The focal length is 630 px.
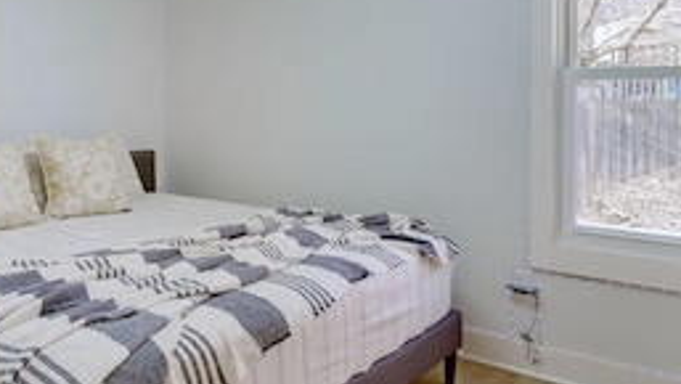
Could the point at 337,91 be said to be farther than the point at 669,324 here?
Yes

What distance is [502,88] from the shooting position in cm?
298

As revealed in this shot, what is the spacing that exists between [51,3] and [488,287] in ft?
9.31

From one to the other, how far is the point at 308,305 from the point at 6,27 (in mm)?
2453

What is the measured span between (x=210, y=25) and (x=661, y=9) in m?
2.51

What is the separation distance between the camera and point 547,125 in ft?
9.51

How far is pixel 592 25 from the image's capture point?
286 centimetres

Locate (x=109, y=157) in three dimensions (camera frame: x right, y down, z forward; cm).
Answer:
(-125, -19, 324)

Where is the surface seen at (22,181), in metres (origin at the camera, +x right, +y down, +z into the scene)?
(-1.53, -0.06, 2.84)

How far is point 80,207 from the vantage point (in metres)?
3.02

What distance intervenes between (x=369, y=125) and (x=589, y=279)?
1.23 metres

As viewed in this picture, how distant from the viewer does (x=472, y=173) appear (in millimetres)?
3113

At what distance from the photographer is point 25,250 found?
2.39 m

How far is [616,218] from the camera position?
2896mm

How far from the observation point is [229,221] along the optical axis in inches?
119

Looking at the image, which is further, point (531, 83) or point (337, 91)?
point (337, 91)

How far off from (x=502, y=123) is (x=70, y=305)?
81.7 inches

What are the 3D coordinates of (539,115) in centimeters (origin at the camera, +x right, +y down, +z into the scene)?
(85, -37, 290)

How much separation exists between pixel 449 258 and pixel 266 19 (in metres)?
1.80

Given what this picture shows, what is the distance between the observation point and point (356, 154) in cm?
345

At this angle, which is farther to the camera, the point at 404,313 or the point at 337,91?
the point at 337,91
